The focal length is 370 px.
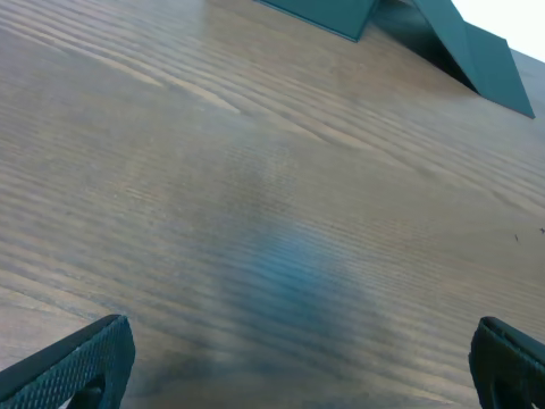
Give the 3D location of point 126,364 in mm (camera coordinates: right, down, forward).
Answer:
(-38, 42, 98)

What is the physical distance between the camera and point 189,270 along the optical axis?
0.712ft

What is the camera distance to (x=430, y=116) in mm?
372

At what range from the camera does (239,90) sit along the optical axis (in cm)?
31.7

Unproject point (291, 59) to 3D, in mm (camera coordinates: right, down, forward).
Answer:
(19, -143, 363)

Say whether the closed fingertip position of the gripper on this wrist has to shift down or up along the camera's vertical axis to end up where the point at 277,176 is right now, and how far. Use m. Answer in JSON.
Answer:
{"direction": "up", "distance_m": 0.054}

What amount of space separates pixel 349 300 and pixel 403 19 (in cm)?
42.5

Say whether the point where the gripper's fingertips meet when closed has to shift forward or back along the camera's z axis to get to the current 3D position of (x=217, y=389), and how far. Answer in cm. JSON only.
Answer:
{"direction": "forward", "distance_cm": 9.0}

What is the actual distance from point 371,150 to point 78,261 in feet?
0.770

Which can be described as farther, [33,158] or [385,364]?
[33,158]

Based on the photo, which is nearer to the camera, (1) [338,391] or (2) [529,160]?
(1) [338,391]

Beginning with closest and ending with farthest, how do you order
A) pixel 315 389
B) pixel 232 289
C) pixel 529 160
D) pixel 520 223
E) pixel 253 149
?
pixel 315 389, pixel 232 289, pixel 253 149, pixel 520 223, pixel 529 160

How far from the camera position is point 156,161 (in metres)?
0.255

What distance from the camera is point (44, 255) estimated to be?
0.203 meters

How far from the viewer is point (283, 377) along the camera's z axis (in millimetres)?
195

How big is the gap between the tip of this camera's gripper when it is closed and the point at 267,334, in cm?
11.8

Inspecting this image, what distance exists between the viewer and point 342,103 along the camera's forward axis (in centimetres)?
34.3

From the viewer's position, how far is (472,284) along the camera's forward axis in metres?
0.261

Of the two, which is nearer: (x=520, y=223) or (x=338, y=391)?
(x=338, y=391)

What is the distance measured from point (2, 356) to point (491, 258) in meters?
0.315

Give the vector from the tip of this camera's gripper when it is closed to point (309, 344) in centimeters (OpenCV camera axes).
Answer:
(1.5, 4.6, 11.3)

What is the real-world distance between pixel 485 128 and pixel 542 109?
139 millimetres

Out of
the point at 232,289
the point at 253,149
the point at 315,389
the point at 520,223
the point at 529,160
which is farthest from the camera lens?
the point at 529,160

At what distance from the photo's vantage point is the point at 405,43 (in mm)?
451

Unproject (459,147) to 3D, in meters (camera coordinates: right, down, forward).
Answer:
(0.187, -0.057, 0.355)

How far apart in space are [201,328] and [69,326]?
0.063m

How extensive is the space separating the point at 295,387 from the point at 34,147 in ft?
0.696
